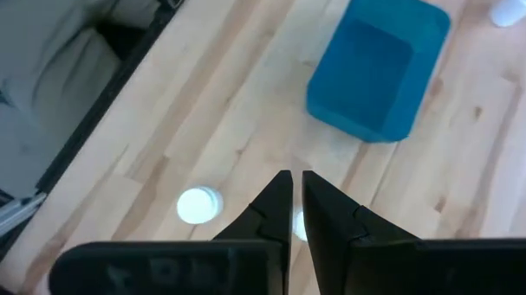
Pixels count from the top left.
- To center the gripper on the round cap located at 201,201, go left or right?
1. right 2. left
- 2
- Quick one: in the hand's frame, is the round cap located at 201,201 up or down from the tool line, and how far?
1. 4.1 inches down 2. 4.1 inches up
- 1
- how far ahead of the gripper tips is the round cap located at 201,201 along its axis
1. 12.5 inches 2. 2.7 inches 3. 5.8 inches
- 3
